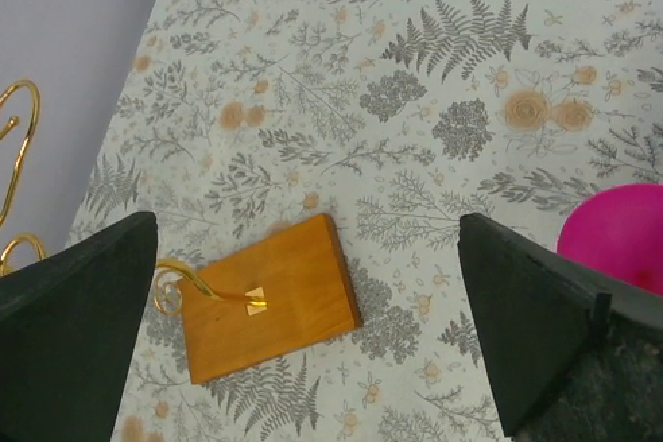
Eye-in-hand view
the pink cup sideways correction: right: 19.1 cm
axial distance tip to the pink cup: 7.0 cm
